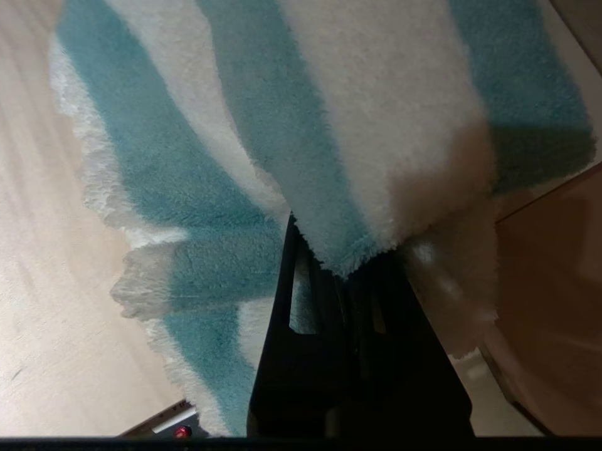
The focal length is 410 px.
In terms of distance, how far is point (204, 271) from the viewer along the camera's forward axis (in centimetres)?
14.8

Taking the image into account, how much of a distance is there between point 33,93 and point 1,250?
0.088 meters

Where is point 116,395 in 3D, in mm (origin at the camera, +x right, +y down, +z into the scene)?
(-93, 86, 202)

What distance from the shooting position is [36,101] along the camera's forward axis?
222 millimetres

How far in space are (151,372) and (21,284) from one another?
0.087m

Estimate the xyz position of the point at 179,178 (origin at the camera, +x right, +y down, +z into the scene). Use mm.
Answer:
(-45, -17, 150)

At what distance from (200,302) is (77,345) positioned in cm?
10.3

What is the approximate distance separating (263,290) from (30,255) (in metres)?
0.149

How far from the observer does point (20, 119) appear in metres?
0.222

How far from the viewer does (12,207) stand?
0.718 ft

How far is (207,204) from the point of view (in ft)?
0.491

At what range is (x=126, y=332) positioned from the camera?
20.5 cm

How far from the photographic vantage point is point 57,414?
20.6 centimetres

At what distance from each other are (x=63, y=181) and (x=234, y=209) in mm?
125

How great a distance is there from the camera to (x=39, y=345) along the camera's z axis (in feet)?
0.691

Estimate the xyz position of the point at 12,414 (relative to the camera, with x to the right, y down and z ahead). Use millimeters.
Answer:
(-151, 99, 209)

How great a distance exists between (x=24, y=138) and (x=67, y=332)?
4.28 inches

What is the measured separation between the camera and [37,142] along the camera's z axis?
0.721 feet
